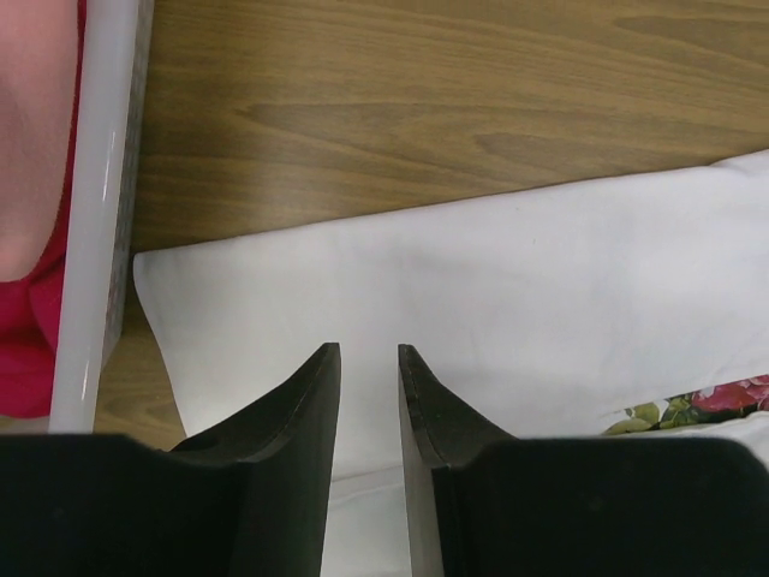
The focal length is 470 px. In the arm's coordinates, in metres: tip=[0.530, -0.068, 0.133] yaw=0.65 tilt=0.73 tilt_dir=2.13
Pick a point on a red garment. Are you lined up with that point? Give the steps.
Red garment: pixel (30, 301)
Spot straight below the gripper: (359, 298)
Offset right in the image ~ -0.118 m
Offset up in the image ~ 0.015 m
Image right, in the arm's axes = (cos(yaw), sin(yaw)) = (cos(0.65), sin(0.65)) = (0.796, 0.605)
Image up, in the arm's axes = (-sin(yaw), cos(yaw)) = (-0.605, 0.796)
Move = offset right * image right + offset up * image up = -0.118 * (0.796, 0.605) + 0.015 * (-0.605, 0.796) = (-0.103, -0.059) m
New position = tip + move = (0.530, -0.068) + (-0.103, -0.059) = (0.427, -0.127) m
Length of the move = sqrt((-0.103)**2 + (-0.059)**2) = 0.119 m
Lined up (within 0.02 m)? 0.119 >= 0.02, so no
